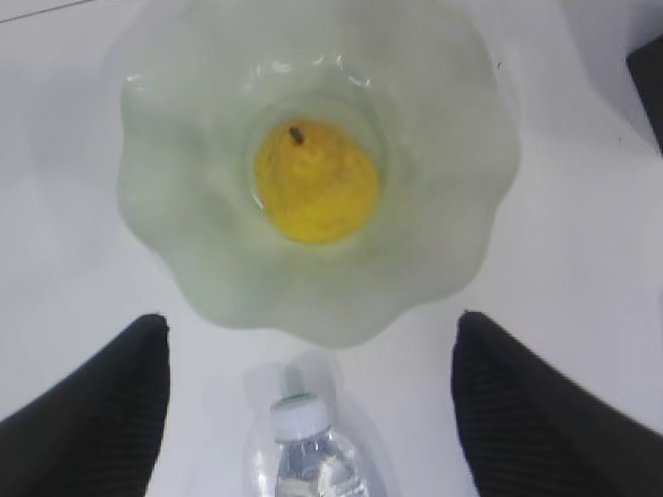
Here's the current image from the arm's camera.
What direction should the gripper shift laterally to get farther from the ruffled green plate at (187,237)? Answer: Right.
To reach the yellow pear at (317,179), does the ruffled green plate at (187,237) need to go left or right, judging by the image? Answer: Right.
